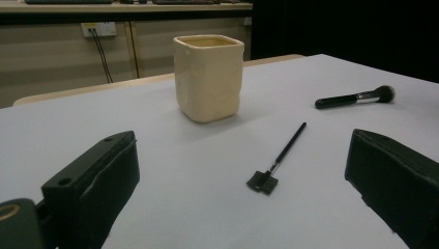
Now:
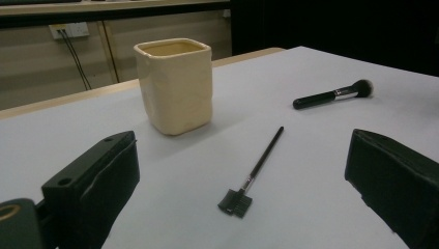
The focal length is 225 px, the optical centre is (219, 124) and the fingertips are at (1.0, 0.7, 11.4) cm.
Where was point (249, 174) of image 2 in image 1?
[274, 159]
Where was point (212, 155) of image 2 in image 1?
[239, 142]
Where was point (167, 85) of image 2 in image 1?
[203, 74]
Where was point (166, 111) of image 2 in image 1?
[198, 98]
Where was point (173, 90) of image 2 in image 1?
[208, 79]
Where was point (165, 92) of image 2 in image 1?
[200, 80]
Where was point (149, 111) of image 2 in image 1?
[181, 99]
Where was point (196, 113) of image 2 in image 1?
[225, 104]
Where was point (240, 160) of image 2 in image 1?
[265, 148]
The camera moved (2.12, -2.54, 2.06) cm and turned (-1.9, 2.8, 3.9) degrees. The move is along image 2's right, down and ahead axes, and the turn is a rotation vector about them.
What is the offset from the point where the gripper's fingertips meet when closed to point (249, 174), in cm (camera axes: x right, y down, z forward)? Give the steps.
In image 1: (274, 159)
Lens distortion: small
Without the rotation = (274, 159) rotated by (1.9, -2.8, -3.9) degrees = (264, 148)
Shift in y = 148 - 174 = -26 px
Pixels from centre = 148 - 124 = 24 px
Depth = (focal length * move down - pixels from centre * move ahead) / shift = (225 * (-2.54) - 24 * 2.06) / (-26) = (-571.5 - 49.44) / (-26) = -620.94 / (-26) = 23.9 cm
Right of the camera = (x - centre x) * depth / focal length = (249 - 219) * 23.9 / 225 = 3.2 cm
Down from the camera = (y - centre y) * depth / focal length = (174 - 124) * 23.9 / 225 = 5.3 cm
From the fingertips = (right, down, depth) - fingertips = (3.2, 5.3, 23.9) - (1.0, 0.7, 11.4) = (2.2, 4.6, 12.5) cm
Between the fingers? no
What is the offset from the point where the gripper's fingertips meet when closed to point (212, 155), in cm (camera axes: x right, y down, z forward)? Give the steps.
In image 1: (239, 142)
Lens distortion: small
Without the rotation = (239, 142) rotated by (1.9, -2.8, -3.9) degrees = (229, 133)
Shift in y = 133 - 155 = -22 px
Pixels from centre = 133 - 124 = 9 px
Depth = (focal length * move down - pixels from centre * move ahead) / shift = (225 * (-2.54) - 9 * 2.06) / (-22) = (-571.5 - 18.54) / (-22) = -590.04 / (-22) = 26.8 cm
Right of the camera = (x - centre x) * depth / focal length = (212 - 219) * 26.8 / 225 = -0.8 cm
Down from the camera = (y - centre y) * depth / focal length = (155 - 124) * 26.8 / 225 = 3.7 cm
From the fingertips = (right, down, depth) - fingertips = (-0.8, 3.7, 26.8) - (1.0, 0.7, 11.4) = (-1.8, 3.0, 15.4) cm
Between the fingers? no
